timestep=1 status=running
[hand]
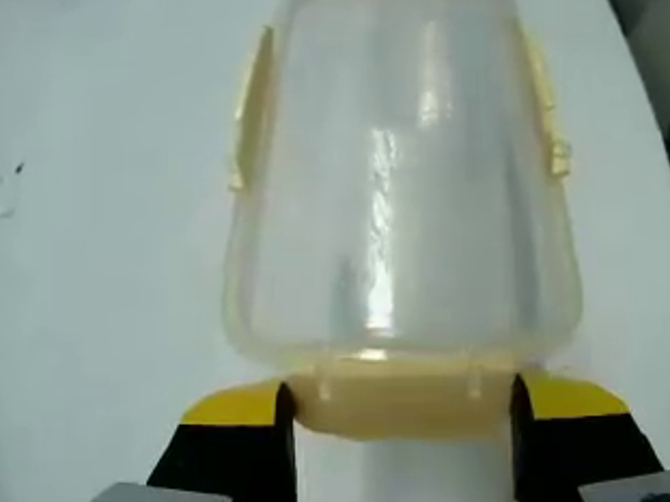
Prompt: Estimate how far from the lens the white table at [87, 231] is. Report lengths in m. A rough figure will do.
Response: 0.35

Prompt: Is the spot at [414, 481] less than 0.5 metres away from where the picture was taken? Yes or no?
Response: Yes.

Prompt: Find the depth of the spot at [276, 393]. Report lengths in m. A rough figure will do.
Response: 0.11

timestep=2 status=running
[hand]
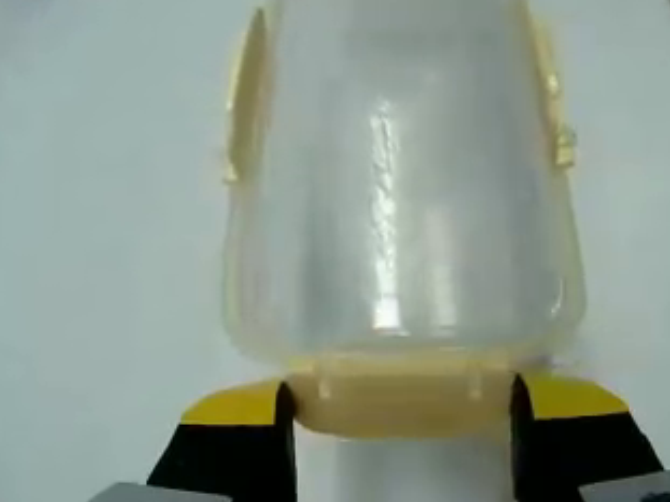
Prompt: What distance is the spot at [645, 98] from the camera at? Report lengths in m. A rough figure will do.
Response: 0.21

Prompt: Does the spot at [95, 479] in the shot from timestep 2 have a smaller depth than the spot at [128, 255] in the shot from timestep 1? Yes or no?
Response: Yes.

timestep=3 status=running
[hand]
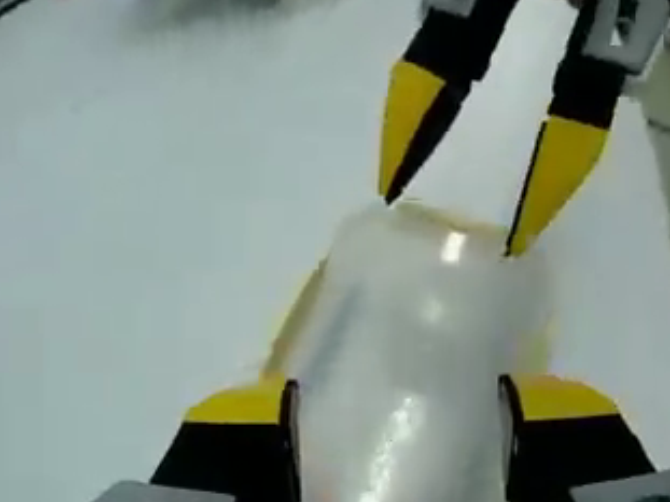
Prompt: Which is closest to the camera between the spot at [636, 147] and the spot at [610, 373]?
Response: spot at [610, 373]

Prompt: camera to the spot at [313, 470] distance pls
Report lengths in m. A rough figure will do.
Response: 0.22

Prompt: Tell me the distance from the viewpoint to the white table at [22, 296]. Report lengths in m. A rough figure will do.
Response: 0.29

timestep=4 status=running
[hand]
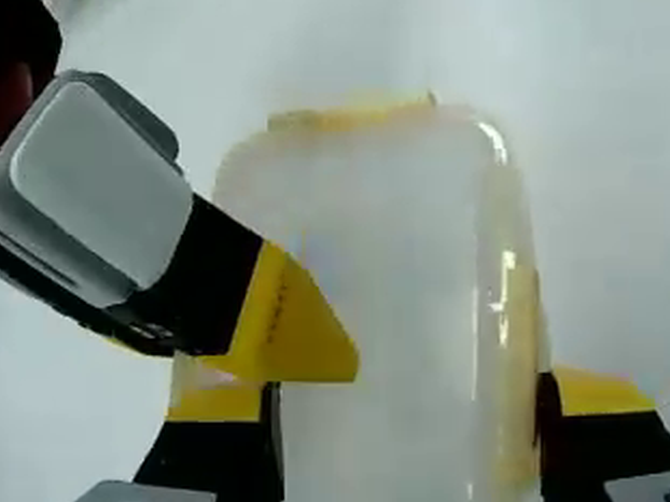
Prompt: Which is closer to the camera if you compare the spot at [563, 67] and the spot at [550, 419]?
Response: spot at [550, 419]

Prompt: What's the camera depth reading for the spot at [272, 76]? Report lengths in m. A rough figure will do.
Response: 0.27

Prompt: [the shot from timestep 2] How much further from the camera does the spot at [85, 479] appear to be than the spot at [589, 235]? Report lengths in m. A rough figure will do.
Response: 0.03

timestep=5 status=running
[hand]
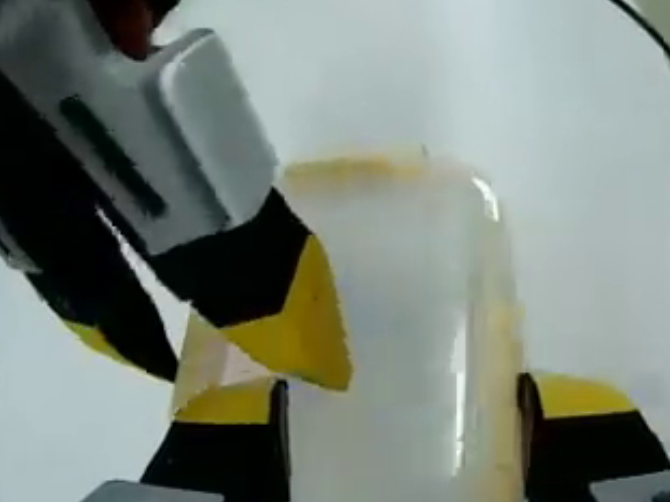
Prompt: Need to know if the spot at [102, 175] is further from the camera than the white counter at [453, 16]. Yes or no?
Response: No.

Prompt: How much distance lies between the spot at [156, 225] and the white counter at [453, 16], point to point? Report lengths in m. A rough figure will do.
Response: 0.31

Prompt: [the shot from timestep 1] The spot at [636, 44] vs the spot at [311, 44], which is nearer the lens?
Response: spot at [311, 44]

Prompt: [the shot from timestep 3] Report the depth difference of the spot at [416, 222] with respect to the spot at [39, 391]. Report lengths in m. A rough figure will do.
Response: 0.08

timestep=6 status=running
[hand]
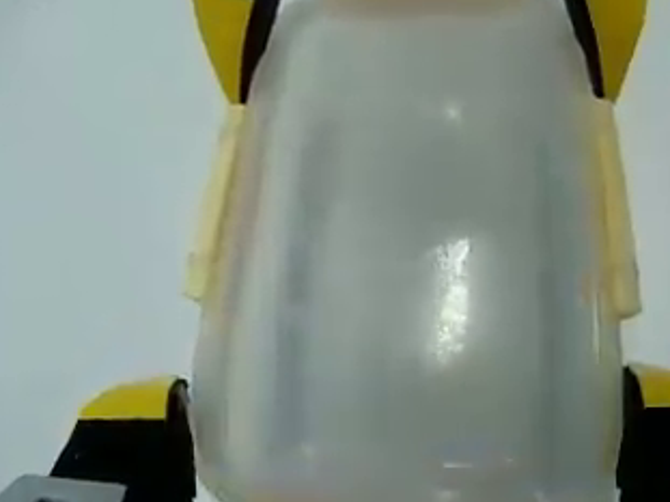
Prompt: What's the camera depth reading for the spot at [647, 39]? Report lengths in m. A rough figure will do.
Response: 0.19

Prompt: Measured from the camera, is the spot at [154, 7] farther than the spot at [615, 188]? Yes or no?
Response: Yes.

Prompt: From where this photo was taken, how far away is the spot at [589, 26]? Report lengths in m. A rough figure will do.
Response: 0.11

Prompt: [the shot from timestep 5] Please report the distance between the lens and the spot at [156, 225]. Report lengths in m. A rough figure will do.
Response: 0.07

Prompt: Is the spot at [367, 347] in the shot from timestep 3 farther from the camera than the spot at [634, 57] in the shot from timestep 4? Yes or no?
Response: Yes.

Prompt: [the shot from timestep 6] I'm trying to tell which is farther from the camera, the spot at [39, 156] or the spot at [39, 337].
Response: spot at [39, 156]

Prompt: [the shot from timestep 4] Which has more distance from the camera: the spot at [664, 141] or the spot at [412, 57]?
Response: spot at [412, 57]

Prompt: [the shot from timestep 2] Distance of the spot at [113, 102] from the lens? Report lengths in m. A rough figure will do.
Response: 0.31

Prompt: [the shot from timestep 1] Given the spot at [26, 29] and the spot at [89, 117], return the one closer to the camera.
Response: spot at [89, 117]

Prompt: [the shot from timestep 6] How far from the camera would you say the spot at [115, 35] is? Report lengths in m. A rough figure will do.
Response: 0.29

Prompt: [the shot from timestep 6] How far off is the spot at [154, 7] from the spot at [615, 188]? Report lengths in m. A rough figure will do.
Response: 0.32

